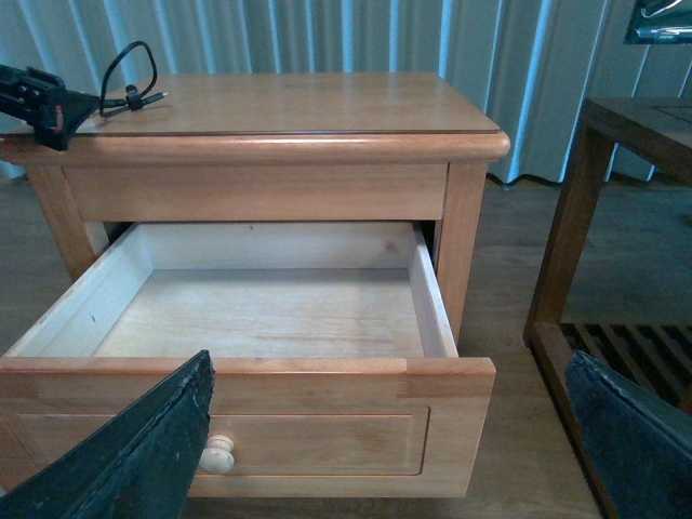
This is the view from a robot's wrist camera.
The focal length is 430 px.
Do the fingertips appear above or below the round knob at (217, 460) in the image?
Above.
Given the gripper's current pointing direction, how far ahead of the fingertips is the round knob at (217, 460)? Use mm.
107 mm.
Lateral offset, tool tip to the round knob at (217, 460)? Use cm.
Left by 9.5 cm.
